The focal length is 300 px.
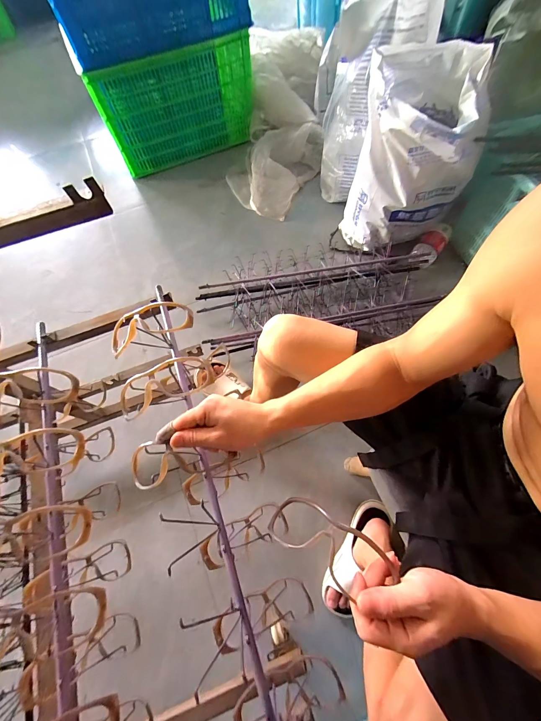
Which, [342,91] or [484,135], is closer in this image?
[484,135]

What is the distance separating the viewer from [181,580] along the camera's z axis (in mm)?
769

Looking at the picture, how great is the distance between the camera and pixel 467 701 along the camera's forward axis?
366mm

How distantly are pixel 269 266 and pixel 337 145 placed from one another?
61.5 cm

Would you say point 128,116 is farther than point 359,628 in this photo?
Yes

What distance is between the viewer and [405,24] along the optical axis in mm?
914

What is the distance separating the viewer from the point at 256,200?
1267mm

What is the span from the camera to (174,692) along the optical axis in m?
0.661

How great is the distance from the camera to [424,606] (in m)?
0.266

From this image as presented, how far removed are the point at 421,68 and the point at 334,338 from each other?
898 millimetres

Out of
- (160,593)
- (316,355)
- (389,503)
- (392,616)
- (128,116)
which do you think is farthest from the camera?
(128,116)

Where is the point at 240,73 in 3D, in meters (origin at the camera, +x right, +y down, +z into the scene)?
(-0.163, -1.591, 1.645)

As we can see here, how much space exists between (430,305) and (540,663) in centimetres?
87.0

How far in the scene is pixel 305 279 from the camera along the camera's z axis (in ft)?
3.328

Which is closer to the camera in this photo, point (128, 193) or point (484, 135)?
point (484, 135)

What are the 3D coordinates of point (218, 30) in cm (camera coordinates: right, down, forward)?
(-25.4, -161.8, 145.9)

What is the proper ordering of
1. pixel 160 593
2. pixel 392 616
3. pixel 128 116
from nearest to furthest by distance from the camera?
pixel 392 616 → pixel 160 593 → pixel 128 116

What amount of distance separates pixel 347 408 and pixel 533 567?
283mm

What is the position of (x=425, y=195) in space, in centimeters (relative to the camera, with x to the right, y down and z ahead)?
(45.7, -48.8, 87.9)

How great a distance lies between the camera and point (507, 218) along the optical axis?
0.269 m

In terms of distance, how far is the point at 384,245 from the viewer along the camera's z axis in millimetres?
1074

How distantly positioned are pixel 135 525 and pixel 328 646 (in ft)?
1.728

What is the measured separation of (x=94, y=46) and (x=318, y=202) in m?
0.989
